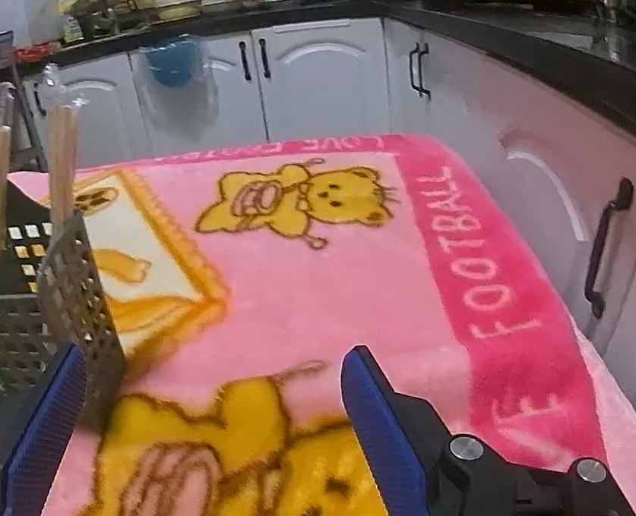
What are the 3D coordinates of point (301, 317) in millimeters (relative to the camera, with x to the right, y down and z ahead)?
(-12, 44, 345)

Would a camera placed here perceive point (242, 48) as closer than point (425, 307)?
No

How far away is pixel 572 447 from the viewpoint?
0.739ft

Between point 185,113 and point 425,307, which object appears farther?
point 185,113

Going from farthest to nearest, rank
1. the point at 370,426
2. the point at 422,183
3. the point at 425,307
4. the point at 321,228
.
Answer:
the point at 422,183 → the point at 321,228 → the point at 425,307 → the point at 370,426

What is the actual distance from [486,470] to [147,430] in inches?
9.15

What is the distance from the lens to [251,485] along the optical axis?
0.745 feet

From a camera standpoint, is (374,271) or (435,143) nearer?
(374,271)

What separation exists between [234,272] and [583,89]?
0.342 metres

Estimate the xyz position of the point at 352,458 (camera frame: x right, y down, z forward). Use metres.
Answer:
(0.023, 0.109, 0.241)

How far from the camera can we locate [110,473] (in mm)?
230

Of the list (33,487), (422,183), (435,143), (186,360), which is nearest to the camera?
(33,487)

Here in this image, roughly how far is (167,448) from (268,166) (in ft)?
1.409

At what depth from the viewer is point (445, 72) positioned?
0.804 metres

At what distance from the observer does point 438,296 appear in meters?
0.356

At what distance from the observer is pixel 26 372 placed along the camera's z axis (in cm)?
23.2

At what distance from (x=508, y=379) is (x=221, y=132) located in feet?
4.484

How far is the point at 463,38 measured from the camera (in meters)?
0.609

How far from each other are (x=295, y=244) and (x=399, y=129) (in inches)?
39.78

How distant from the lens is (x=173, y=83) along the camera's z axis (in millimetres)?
1306

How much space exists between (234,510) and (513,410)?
0.558 ft

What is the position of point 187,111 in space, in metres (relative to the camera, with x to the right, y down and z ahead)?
(-0.414, -0.481, 1.425)

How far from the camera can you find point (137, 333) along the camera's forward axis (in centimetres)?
33.6
